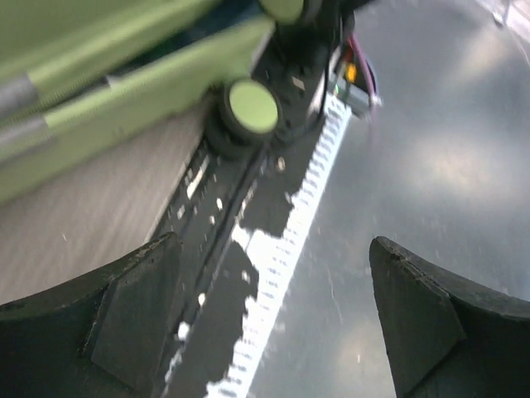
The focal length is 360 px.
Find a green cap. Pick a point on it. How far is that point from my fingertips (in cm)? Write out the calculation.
Where the fingertips would meet: at (274, 244), depth ≈ 14.9 cm
Green cap: at (251, 106), depth ≈ 29.6 cm
Ahead = object depth − fingertip depth = 29.6 − 14.9 = 14.7 cm
Right of the fingertips ≈ -2.1 cm
Down from the fingertips ≈ -9.6 cm
Straight-line distance = √(ahead² + right² + down²) = √(14.7² + (-2.1)² + (-9.6)²) = 17.7 cm
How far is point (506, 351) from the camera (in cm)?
6.1
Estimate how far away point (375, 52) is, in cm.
43.5
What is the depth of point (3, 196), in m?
0.254
